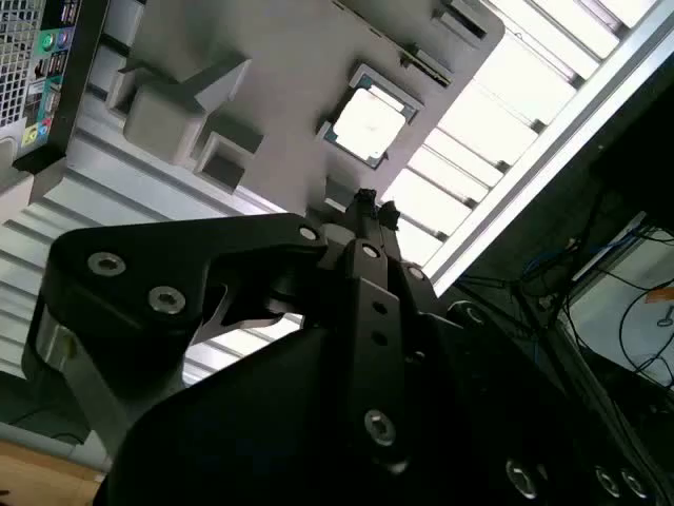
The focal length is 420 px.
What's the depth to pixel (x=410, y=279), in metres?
0.123
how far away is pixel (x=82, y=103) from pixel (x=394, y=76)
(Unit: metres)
0.242
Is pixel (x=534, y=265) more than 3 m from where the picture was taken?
no
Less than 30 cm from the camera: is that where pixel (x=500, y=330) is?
yes
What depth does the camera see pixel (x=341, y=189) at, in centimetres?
34.2
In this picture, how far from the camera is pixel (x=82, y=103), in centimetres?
32.3
